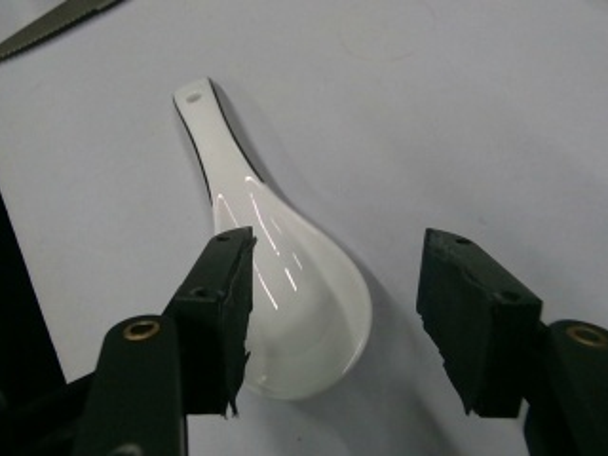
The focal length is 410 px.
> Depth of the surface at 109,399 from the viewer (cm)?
5.1
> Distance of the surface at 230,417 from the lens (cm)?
11.5
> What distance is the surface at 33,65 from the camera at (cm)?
20.1
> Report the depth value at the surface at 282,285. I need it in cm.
10.7
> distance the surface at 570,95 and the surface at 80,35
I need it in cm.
21.9
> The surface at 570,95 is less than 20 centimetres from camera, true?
yes
